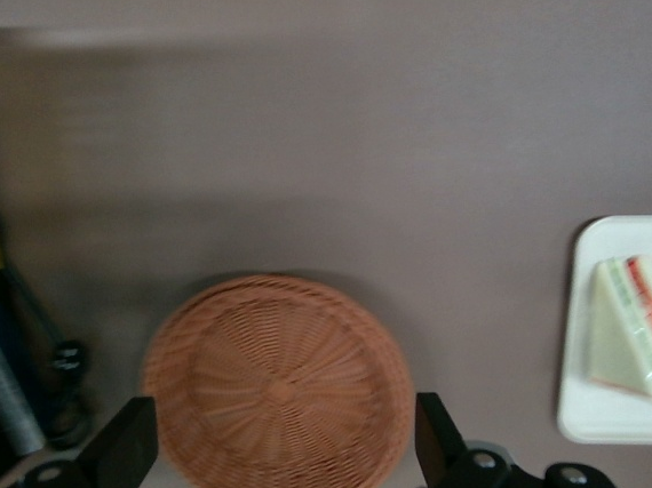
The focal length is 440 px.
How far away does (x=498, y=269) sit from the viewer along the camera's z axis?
481mm

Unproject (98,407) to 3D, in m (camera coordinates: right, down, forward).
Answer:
(-0.283, 0.205, 0.560)

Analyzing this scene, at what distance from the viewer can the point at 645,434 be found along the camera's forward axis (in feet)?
1.646

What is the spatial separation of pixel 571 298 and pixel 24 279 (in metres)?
0.630

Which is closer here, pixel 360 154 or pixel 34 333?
pixel 360 154

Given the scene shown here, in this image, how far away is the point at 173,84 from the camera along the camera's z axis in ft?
1.549

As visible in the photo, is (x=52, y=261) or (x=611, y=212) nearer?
(x=611, y=212)

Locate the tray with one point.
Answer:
(638, 421)

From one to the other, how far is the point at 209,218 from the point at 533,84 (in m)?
0.367

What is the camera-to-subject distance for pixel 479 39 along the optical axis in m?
0.435

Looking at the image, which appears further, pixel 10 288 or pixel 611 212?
pixel 10 288

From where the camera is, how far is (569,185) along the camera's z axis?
456mm

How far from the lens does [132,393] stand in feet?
1.808

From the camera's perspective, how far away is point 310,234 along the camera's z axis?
0.490 m

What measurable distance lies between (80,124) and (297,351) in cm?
34.3

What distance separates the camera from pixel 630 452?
0.511 m

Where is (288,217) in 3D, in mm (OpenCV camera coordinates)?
(-40, -28, 489)

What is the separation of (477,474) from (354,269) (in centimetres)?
39.7
